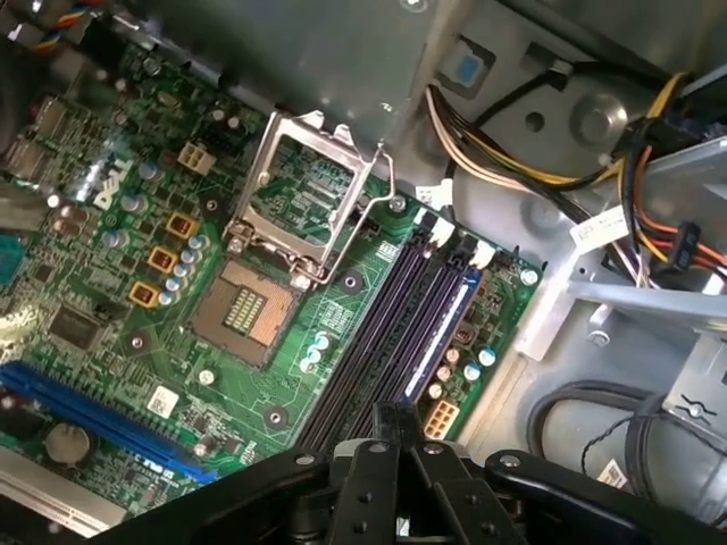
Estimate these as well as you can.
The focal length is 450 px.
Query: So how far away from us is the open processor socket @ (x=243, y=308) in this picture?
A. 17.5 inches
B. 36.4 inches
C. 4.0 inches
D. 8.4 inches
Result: D.
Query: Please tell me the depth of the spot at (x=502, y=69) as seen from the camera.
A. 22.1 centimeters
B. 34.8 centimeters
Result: A.
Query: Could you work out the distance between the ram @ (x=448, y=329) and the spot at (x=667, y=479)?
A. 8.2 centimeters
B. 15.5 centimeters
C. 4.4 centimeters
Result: B.
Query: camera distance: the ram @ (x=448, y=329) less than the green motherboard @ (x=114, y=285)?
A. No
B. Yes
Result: B.
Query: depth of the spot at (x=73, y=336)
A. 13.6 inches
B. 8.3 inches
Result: B.
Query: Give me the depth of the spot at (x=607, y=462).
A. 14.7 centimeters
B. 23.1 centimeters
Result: B.
